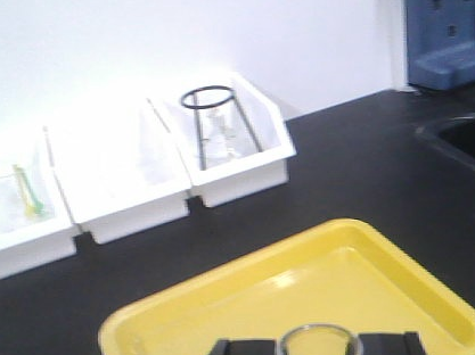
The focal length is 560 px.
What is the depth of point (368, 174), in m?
0.848
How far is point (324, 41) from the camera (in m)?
1.006
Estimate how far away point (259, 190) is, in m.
0.845
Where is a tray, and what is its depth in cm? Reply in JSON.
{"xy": [338, 273], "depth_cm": 66.4}
